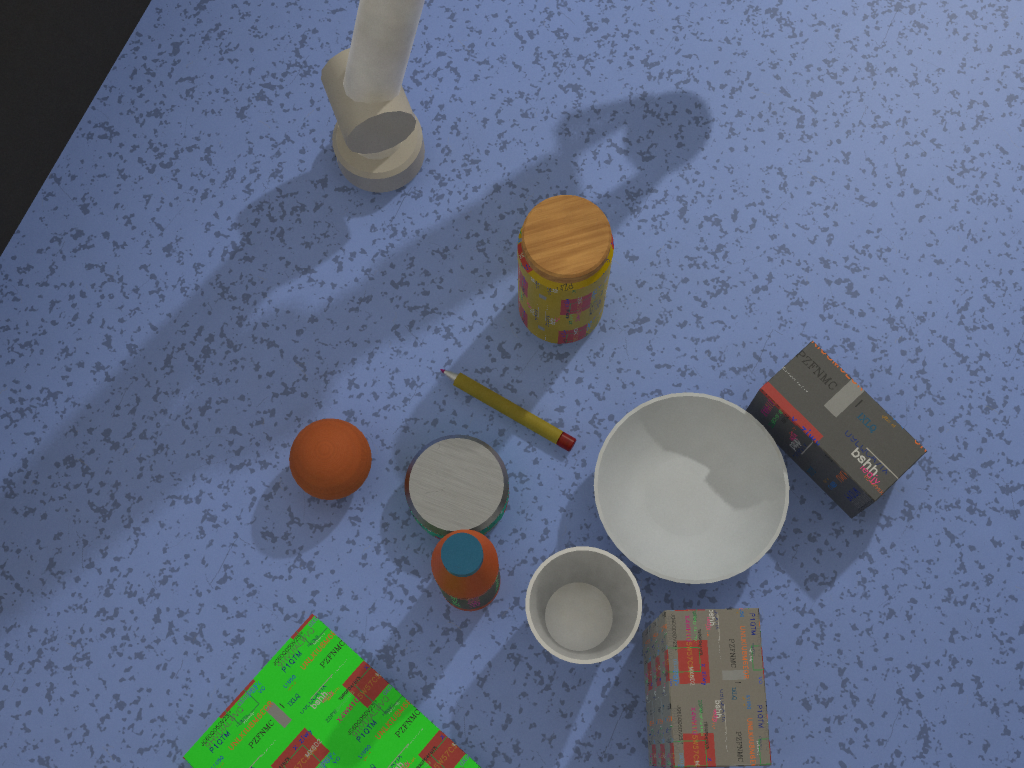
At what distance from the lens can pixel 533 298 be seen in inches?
38.72

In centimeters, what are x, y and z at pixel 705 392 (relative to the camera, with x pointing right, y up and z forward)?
(16.6, -0.7, 105.5)

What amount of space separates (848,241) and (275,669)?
61.2 cm

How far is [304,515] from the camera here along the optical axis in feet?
3.371

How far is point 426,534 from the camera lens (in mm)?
1022

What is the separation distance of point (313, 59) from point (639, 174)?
1.062 ft

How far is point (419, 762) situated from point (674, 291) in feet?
1.476

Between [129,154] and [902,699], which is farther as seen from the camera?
[129,154]

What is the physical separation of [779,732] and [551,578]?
219 millimetres

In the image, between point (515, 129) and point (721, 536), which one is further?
point (515, 129)

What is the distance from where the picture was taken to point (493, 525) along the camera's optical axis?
100.8cm

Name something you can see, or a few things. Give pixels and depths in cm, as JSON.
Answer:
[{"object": "can", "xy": [457, 486], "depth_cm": 99.8}, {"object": "cup", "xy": [583, 605], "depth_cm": 100.0}]

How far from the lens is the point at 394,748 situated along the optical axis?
959 millimetres

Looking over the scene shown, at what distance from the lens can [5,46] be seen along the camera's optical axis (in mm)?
987

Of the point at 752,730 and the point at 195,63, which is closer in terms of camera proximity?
the point at 752,730

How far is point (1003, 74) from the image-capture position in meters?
1.141

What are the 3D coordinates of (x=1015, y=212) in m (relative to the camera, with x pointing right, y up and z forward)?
(0.450, 0.153, 1.101)

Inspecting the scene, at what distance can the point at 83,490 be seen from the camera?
3.397ft
